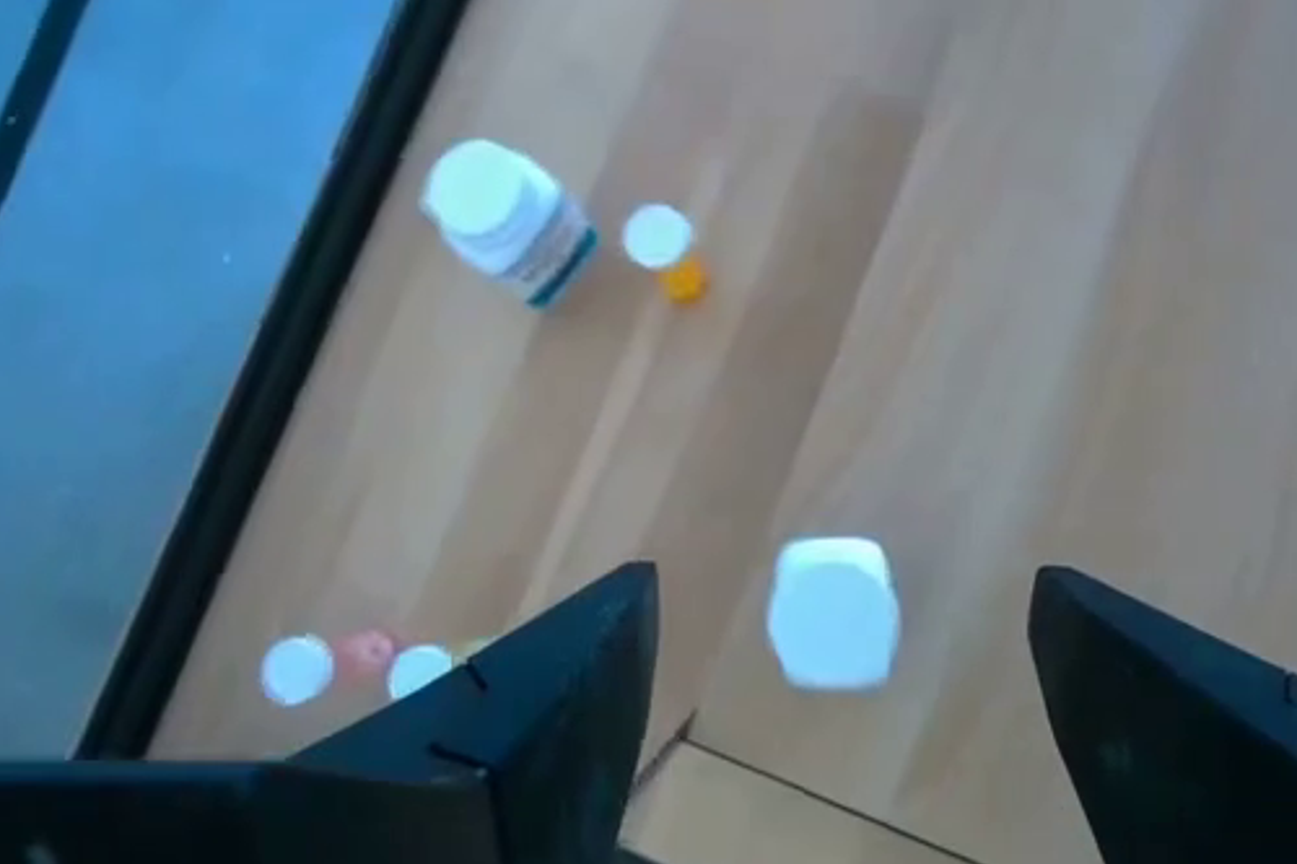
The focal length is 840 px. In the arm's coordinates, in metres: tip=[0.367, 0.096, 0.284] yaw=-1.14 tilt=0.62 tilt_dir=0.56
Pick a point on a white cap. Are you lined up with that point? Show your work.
White cap: at (833, 611)
Spot straight below the gripper: (852, 663)
Error right in the image: about -0.005 m
Error up in the image: about 0.015 m
Image right, in the arm's axes = (cos(yaw), sin(yaw)) = (cos(-1.14), sin(-1.14)) = (0.418, -0.909)
Image up, in the arm's axes = (-sin(yaw), cos(yaw)) = (0.909, 0.418)
Move = error right * image right + error up * image up = -0.005 * (0.418, -0.909) + 0.015 * (0.909, 0.418) = (0.012, 0.011) m
Goal = tip + move = (0.367, 0.096) + (0.012, 0.011) = (0.379, 0.107) m
Distance to move = sqrt(0.012^2 + 0.011^2) = 0.016 m
Lined up (within 0.02 m)? 0.016 < 0.02, so yes
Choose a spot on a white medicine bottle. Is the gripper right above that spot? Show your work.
White medicine bottle: at (512, 221)
Spot straight below the gripper: (852, 663)
Error right in the image: about -0.131 m
Error up in the image: about 0.173 m
Image right, in the arm's axes = (cos(yaw), sin(yaw)) = (cos(-1.14), sin(-1.14)) = (0.418, -0.909)
Image up, in the arm's axes = (-sin(yaw), cos(yaw)) = (0.909, 0.418)
Move = error right * image right + error up * image up = -0.131 * (0.418, -0.909) + 0.173 * (0.909, 0.418) = (0.102, 0.191) m
Goal = tip + move = (0.367, 0.096) + (0.102, 0.191) = (0.469, 0.287) m
Distance to move = sqrt(0.102^2 + 0.191^2) = 0.217 m
Lined up (within 0.02 m)? 0.217 >= 0.02, so no
